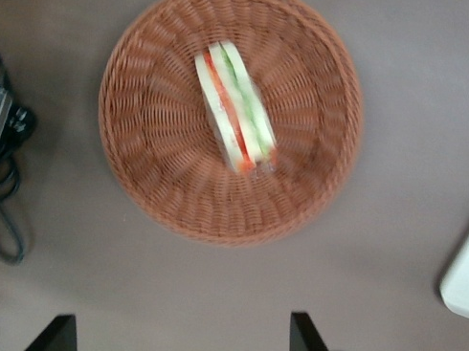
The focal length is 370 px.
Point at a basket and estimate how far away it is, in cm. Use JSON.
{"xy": [153, 140], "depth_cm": 46.1}
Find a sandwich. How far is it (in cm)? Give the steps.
Position in the image: (235, 108)
Edges: (209, 115), (259, 95)
Apparent span = √((259 - 209)² + (115 - 95)²) = 54 px
Physical span ≈ 5.4 cm
Distance = focal length × physical span / apparent span = 370 × 5.4 / 54 = 37.0 cm
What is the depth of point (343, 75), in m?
0.391
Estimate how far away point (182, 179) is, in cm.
47.2
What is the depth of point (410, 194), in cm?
47.8
